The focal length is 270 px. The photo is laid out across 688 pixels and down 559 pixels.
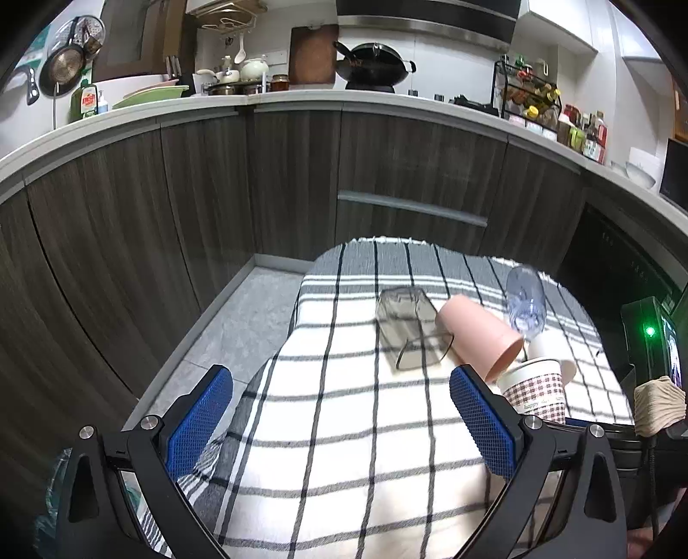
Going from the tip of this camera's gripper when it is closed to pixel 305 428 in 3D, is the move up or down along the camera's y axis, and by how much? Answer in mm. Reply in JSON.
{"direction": "down", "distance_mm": 98}

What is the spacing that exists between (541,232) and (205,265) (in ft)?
4.275

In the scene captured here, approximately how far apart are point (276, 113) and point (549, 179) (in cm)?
105.6

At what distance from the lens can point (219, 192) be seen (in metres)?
0.825

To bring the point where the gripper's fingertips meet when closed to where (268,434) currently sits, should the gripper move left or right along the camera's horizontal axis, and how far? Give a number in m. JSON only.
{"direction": "left", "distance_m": 0.069}

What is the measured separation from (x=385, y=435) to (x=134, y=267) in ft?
2.207

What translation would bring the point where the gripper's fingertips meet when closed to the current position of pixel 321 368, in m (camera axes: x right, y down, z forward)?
(-0.021, 0.051, 0.159)

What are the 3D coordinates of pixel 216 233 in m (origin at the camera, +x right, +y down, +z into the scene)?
(-0.454, -0.213, 0.877)

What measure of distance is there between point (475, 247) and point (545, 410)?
3.022 feet

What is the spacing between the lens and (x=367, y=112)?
74.6 centimetres

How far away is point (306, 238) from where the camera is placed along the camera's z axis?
3.644 feet

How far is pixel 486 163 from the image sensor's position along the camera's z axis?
2.454 ft

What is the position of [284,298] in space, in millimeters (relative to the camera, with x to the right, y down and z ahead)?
(-242, 28, 1126)

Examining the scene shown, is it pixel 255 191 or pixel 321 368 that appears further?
pixel 255 191

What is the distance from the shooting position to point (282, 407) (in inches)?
9.68

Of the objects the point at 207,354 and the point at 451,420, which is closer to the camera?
the point at 451,420

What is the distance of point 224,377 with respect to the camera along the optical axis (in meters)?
0.099

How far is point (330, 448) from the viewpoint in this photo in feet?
0.706

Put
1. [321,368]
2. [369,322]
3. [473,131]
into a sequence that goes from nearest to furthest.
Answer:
[321,368] → [369,322] → [473,131]

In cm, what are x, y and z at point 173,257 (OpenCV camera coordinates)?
(-50.0, -10.2, 67.5)

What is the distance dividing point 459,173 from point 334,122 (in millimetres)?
475

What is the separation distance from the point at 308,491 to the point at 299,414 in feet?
0.264

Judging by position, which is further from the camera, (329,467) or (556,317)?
(556,317)

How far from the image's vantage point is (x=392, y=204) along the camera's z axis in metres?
0.936

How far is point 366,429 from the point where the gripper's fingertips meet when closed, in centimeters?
14.4

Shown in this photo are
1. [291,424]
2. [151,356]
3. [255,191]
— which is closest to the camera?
[291,424]

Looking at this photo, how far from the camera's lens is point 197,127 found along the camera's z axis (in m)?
0.599
